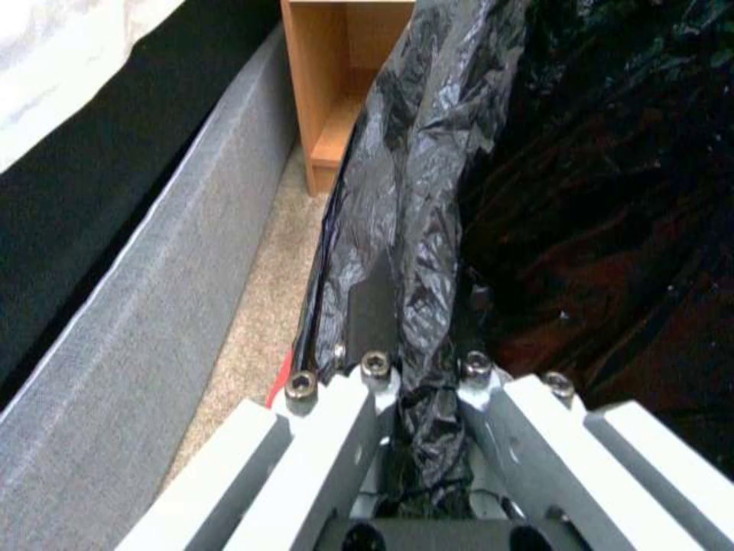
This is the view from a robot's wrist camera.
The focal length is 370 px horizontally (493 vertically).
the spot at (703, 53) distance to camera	15.0 cm
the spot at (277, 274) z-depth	62.8 cm
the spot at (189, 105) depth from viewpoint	50.8 cm
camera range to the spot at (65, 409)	31.5 cm
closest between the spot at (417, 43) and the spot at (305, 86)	The spot at (417, 43)
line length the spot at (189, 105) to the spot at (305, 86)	20.2 cm
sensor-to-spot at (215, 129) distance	55.0 cm
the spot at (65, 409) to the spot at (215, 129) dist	34.4 cm
